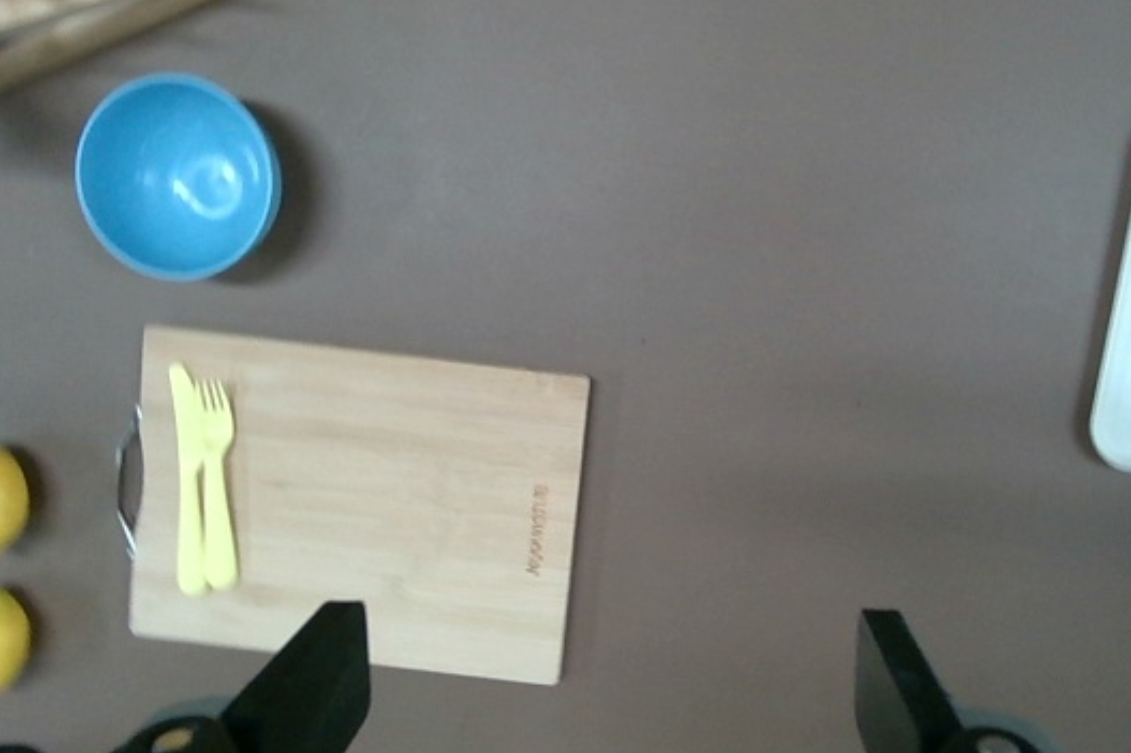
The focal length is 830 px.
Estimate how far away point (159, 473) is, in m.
0.617
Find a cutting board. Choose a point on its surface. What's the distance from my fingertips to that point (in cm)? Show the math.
Where the fingertips would meet: pixel (613, 655), depth: about 16.4 cm
Cutting board: pixel (404, 483), depth: about 61.6 cm
Forward = object depth - fingertip depth = 61.6 - 16.4 = 45.2 cm
Right of the fingertips: about -18.3 cm
Down from the fingertips: about 4.3 cm
Distance = sqrt(forward^2 + right^2 + down^2) = sqrt(45.2^2 + (-18.3)^2 + 4.3^2) = 49.0 cm
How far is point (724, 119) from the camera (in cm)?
60.3
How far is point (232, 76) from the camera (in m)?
0.601
